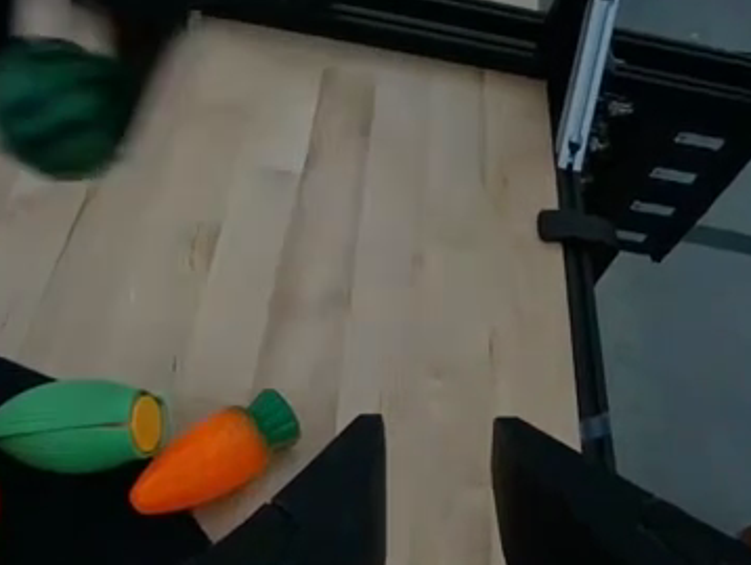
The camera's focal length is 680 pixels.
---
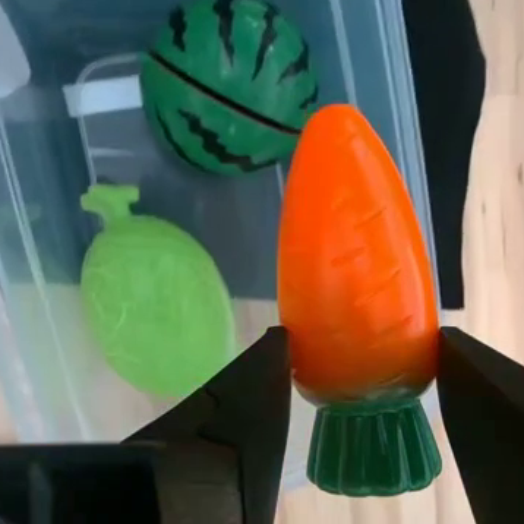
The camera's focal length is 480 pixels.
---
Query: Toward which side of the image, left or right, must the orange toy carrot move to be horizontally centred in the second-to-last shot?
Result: right
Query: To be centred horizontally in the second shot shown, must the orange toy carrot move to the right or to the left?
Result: left
